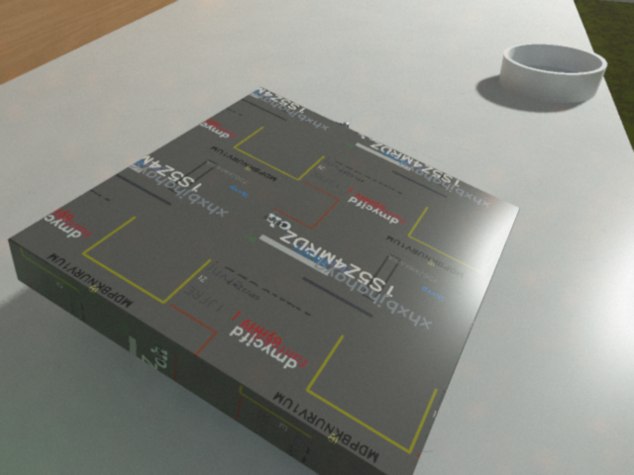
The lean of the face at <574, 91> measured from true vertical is 3°.
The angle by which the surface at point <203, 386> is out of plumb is 0°.
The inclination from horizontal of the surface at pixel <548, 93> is 87°.
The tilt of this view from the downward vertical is 53°.
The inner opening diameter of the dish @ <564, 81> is 8.0 cm.
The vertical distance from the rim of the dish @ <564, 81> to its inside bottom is 2.1 cm.
